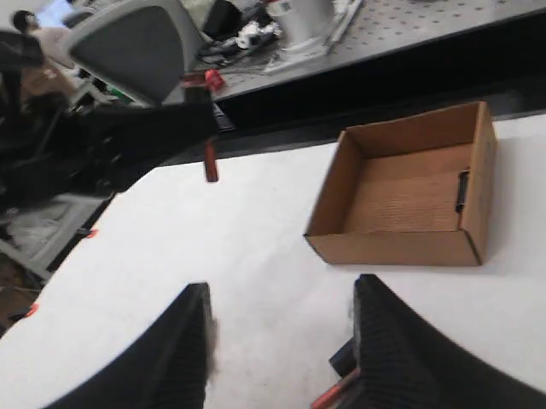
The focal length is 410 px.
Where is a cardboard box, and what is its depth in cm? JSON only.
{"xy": [386, 210], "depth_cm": 42.6}
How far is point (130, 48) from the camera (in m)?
1.150
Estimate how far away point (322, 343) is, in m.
0.363
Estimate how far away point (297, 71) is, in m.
0.629
